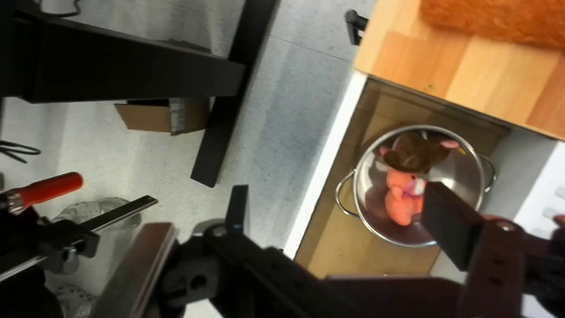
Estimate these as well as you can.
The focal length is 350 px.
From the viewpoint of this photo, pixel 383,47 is 0.28 m away.
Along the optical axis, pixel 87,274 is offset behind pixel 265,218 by 0.19 m.
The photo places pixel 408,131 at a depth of 0.32 m.
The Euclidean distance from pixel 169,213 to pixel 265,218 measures 0.30 m.
